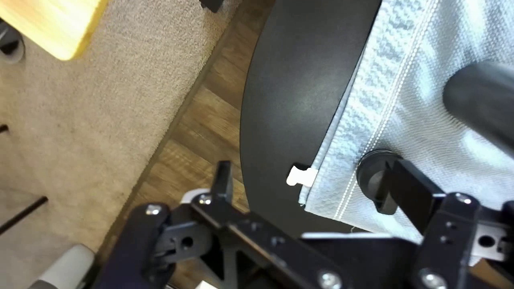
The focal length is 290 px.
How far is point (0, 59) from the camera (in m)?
1.343
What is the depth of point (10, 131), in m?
1.509
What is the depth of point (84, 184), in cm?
158.3
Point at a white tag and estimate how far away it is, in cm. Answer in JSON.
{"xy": [302, 176], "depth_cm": 48.7}
